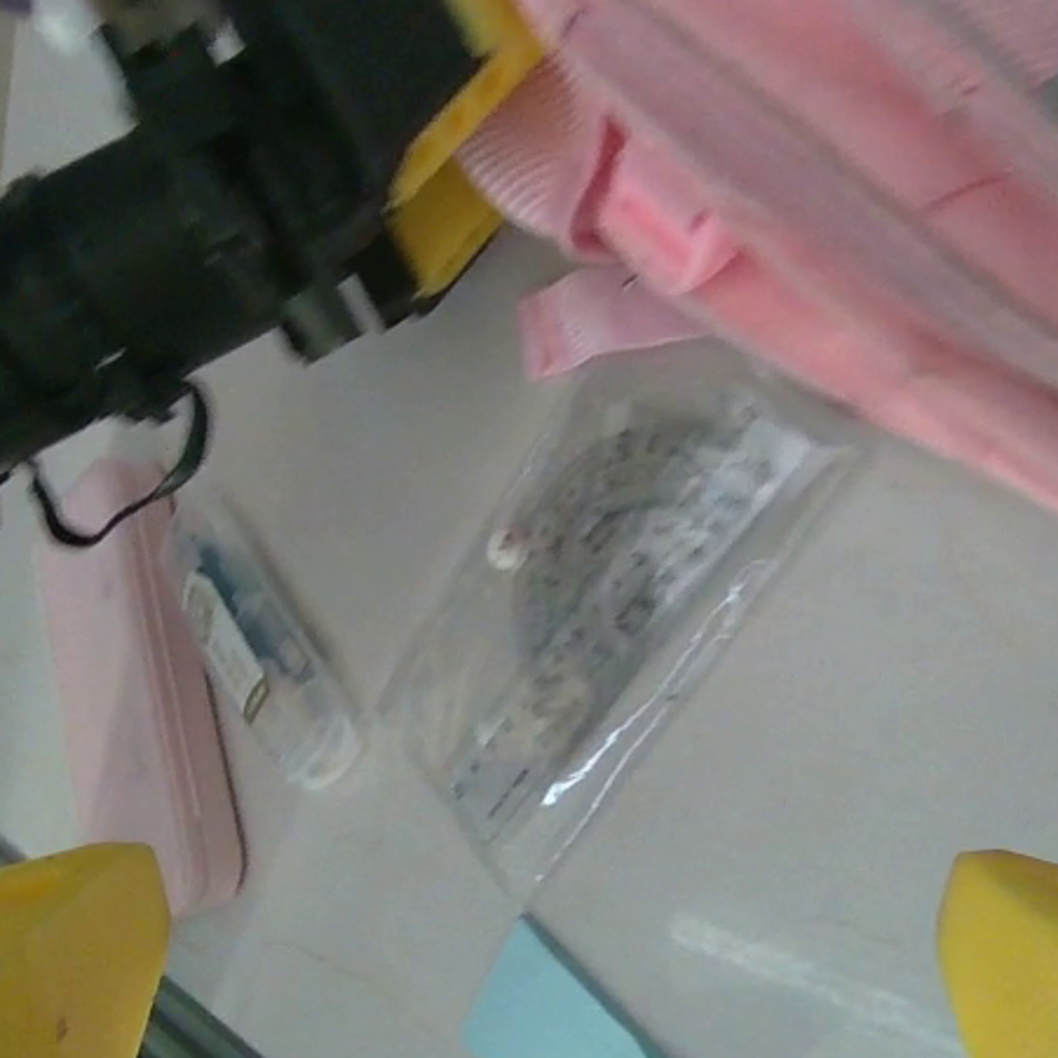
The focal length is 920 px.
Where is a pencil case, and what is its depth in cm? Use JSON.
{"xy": [123, 681], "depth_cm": 39.3}
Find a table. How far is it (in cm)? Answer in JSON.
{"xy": [967, 704], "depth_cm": 20.7}
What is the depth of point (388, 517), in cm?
33.2
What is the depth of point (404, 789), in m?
0.321
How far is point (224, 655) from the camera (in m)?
0.364
